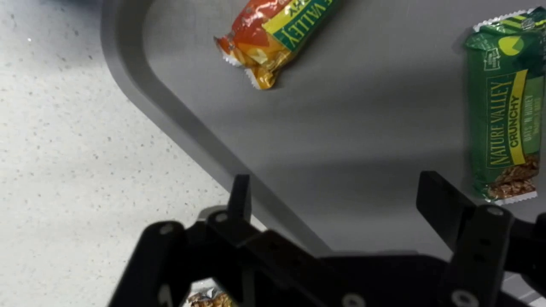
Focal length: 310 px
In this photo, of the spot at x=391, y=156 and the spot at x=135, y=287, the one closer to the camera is the spot at x=135, y=287.
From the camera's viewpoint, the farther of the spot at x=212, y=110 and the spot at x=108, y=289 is the spot at x=108, y=289.
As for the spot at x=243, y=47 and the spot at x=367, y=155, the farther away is the spot at x=367, y=155.
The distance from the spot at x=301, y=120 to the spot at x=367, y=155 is 6.1 centimetres.
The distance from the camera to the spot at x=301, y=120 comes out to 23.4 centimetres.
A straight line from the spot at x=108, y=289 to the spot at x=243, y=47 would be 26.9 centimetres long.
